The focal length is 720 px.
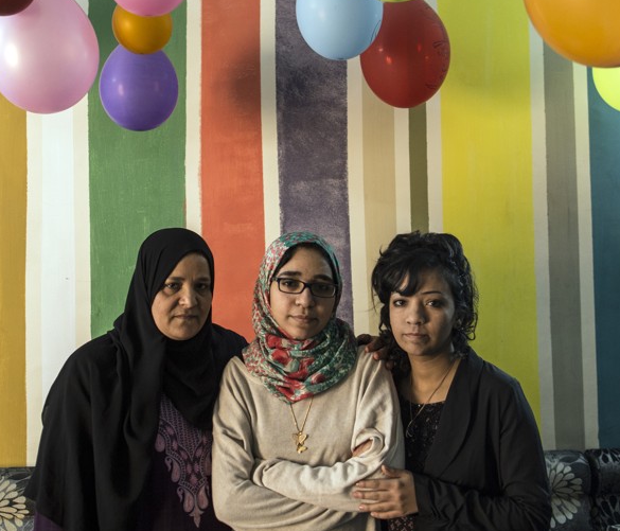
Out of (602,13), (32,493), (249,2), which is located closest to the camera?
(602,13)

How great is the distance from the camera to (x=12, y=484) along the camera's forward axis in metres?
2.52

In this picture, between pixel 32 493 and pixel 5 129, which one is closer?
pixel 32 493

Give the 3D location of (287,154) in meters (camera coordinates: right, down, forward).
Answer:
(-0.08, -0.42, 2.74)

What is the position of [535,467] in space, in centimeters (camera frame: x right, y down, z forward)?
(52, 47, 168)

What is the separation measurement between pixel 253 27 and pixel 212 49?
0.18m

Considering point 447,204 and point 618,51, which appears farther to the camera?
point 447,204

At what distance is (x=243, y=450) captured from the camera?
66.9 inches

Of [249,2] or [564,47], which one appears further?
[249,2]

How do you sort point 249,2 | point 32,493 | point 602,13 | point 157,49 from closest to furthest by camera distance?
point 602,13 → point 32,493 → point 157,49 → point 249,2

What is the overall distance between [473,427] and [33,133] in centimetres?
192

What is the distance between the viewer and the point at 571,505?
2644mm

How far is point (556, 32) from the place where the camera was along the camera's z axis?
1.60 metres

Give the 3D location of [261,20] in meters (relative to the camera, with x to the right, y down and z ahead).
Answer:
(-0.19, -0.93, 2.76)

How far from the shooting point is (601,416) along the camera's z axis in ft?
9.25

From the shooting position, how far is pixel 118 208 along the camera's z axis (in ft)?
8.84

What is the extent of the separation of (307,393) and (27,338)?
1388 millimetres

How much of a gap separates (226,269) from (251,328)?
0.79 ft

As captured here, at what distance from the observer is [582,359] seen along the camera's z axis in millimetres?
2819

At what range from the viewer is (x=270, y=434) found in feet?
5.70

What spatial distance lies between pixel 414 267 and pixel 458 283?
0.39ft

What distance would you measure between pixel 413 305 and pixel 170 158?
4.34 ft

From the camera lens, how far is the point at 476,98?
2.80 metres
